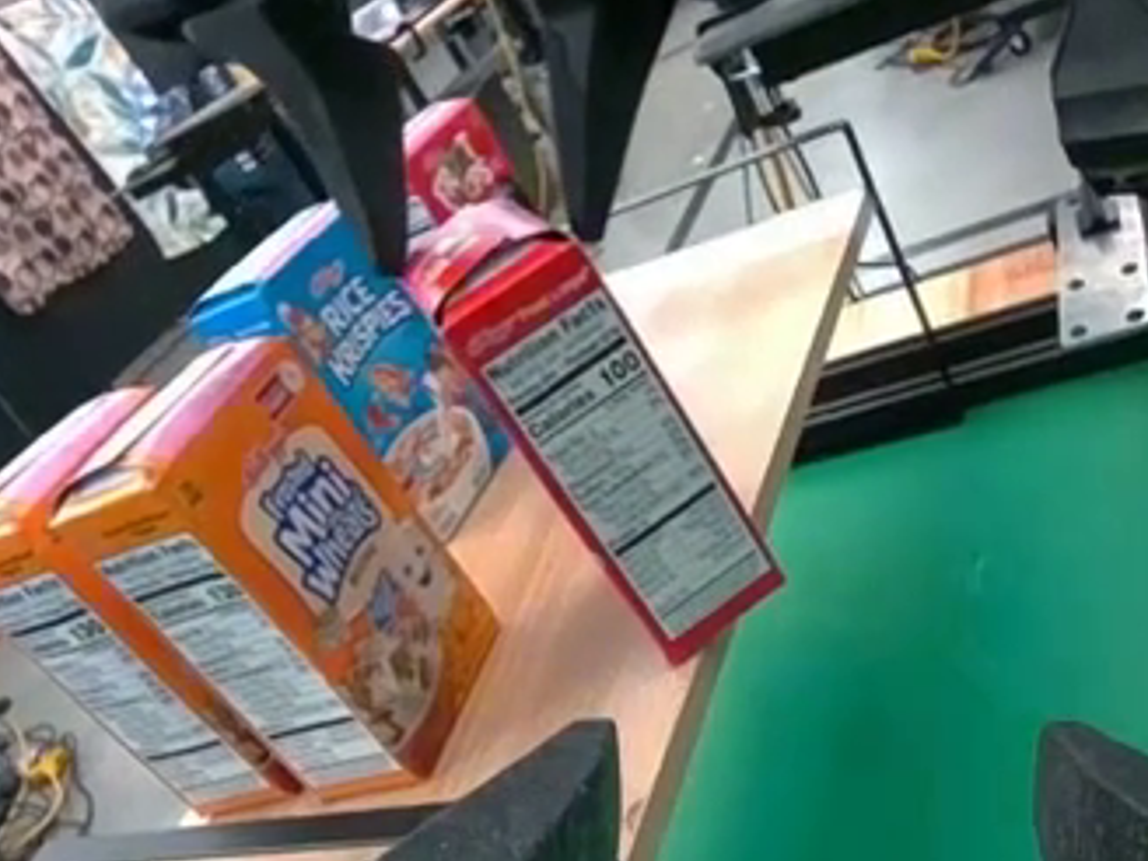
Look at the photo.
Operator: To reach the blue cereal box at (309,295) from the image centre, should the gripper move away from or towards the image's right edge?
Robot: away from
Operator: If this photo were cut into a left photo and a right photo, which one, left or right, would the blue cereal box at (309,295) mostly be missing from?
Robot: right
